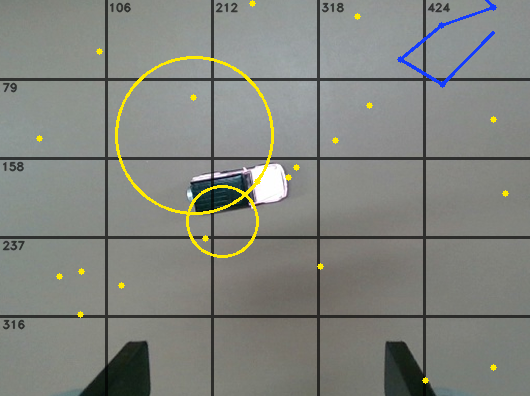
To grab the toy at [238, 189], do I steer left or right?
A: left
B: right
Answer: A
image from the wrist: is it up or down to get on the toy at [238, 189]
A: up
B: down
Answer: A
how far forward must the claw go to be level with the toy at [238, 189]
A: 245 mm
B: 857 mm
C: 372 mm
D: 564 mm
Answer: C
